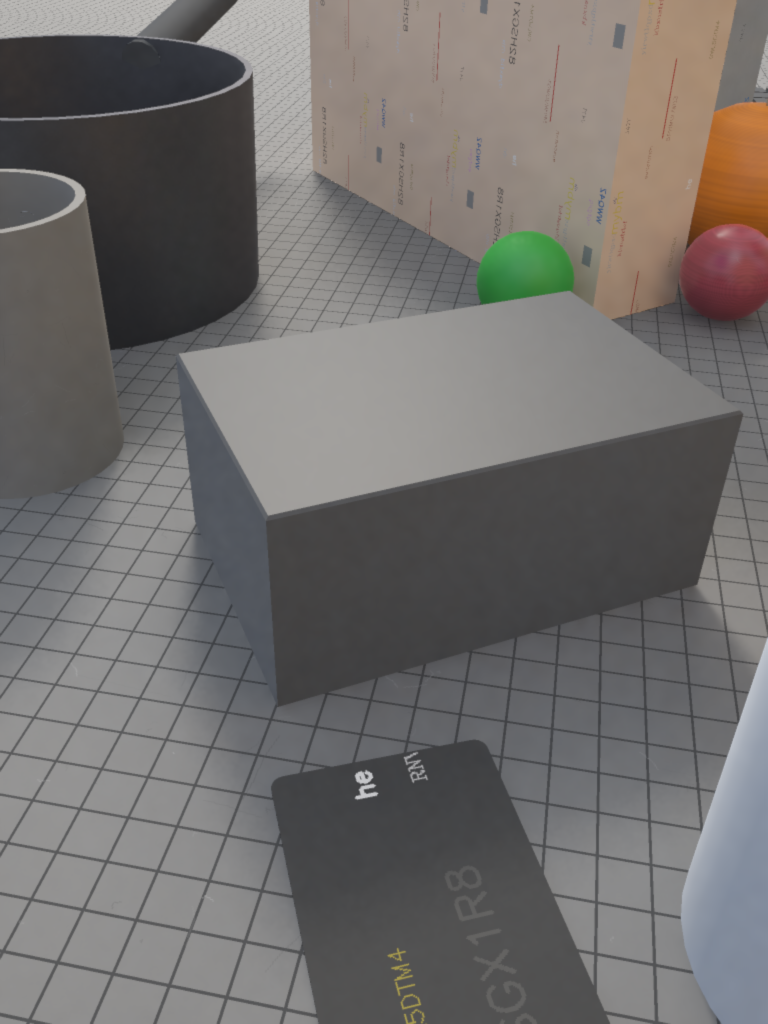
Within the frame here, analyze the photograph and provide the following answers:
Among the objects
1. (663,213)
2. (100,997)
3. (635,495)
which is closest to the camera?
(100,997)

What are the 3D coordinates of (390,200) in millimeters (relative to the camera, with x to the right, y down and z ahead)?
(4, -179, 557)

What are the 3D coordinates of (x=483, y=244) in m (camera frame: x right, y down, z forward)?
(0.051, -0.136, 0.494)

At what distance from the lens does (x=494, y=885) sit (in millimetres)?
209

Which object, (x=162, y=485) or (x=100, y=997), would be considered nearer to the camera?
(x=100, y=997)

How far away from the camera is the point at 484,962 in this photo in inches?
7.68

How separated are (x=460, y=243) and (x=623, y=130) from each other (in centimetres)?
13.1

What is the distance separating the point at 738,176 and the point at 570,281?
115mm

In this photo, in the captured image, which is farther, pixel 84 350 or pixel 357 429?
pixel 84 350

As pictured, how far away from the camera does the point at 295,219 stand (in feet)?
1.81

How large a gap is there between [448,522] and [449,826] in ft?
0.23

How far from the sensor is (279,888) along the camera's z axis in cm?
20.8

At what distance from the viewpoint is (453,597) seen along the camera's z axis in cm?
25.3

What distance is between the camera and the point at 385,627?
0.818 feet

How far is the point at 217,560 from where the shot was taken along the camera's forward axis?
0.29m

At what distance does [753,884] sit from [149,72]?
472mm

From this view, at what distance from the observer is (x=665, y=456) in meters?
0.26
